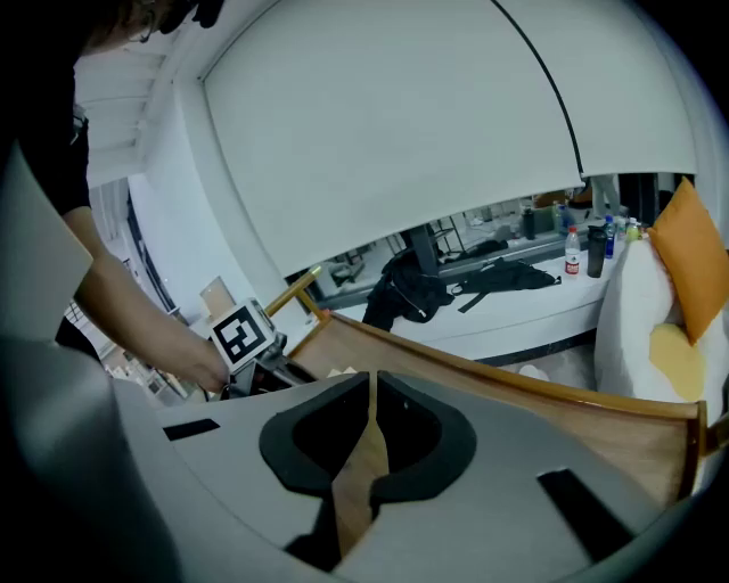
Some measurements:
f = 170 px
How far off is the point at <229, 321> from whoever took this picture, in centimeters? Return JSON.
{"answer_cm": 16.2}
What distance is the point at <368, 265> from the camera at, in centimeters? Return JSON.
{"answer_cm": 327.0}
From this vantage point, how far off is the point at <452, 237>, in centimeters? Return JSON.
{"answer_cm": 176.1}
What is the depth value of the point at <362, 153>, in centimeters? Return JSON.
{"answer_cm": 60.3}
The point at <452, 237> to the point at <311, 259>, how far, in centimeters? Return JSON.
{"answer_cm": 154.3}
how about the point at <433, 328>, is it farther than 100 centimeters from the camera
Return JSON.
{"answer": false}
